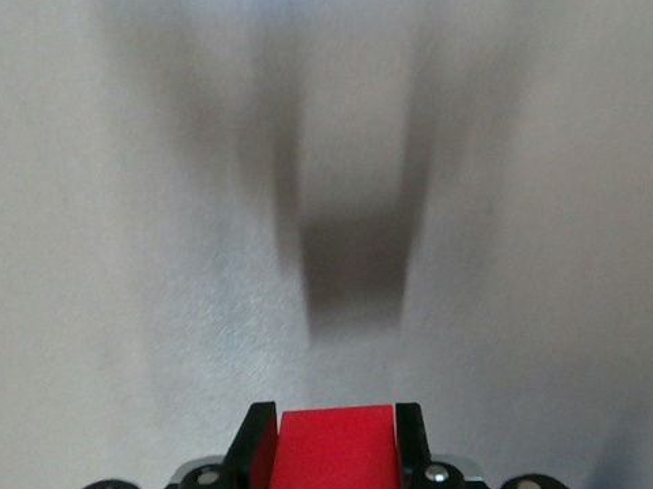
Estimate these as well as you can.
A string stretched from the spot at (569, 484) to the spot at (301, 470) would measure 18.5 cm.
Comparing how far the spot at (243, 369) and the spot at (569, 484) are from the camera, the nearer is the spot at (243, 369).
The picture puts the spot at (301, 470) at a depth of 14.1 cm.
The spot at (233, 181) has a depth from the camera of 17.9 cm.
The spot at (601, 145) appears at a camera distance of 18.0 cm.
Seen from the camera, the spot at (535, 151) lies at a depth of 17.9 cm.
